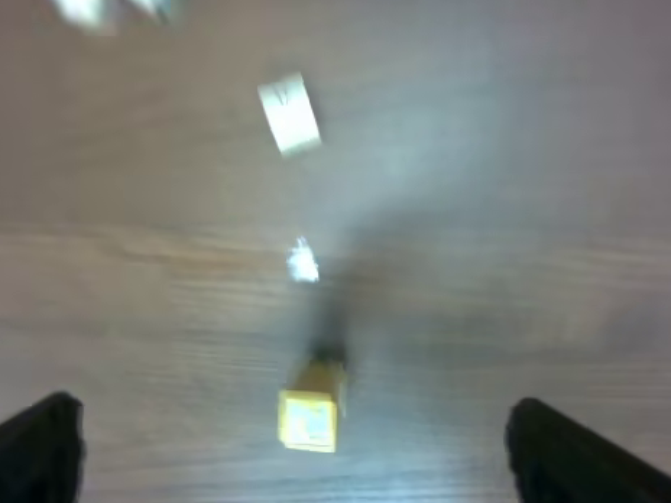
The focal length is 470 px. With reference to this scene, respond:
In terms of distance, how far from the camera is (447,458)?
13.77 inches

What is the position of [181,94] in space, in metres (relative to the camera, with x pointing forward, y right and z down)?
(0.357, -0.120, -0.123)

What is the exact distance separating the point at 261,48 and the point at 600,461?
34.8cm

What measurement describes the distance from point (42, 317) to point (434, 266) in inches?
12.68

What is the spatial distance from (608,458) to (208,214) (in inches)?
12.84

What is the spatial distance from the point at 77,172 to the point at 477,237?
0.318 metres

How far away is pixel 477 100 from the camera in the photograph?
0.336 m

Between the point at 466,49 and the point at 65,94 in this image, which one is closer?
the point at 466,49

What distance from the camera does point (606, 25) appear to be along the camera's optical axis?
32.6 cm

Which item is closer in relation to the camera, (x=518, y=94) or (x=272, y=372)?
(x=518, y=94)

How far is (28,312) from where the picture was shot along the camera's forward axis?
0.379 m

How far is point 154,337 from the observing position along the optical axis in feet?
1.210

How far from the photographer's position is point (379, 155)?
34.5 centimetres

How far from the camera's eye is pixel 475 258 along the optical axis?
0.341 m

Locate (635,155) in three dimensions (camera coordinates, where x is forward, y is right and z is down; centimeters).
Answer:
(32.8, 20.2, -6.5)

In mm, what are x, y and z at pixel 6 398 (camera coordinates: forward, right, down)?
(385, -284, 127)

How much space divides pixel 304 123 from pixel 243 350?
0.177m

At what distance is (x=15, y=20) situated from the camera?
369mm

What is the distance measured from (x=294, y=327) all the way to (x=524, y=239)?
0.582 feet

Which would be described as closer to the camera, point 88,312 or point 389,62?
point 389,62

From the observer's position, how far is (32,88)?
1.213 ft
